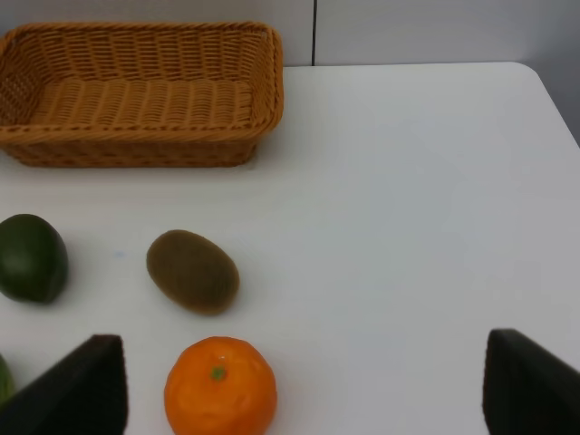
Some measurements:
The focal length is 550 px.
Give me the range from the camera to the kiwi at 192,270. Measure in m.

0.415

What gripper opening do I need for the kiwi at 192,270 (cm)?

5.5

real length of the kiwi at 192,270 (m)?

0.081

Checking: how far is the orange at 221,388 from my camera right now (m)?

0.337

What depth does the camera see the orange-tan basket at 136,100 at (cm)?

61.7

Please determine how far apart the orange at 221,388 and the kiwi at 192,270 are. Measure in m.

0.106

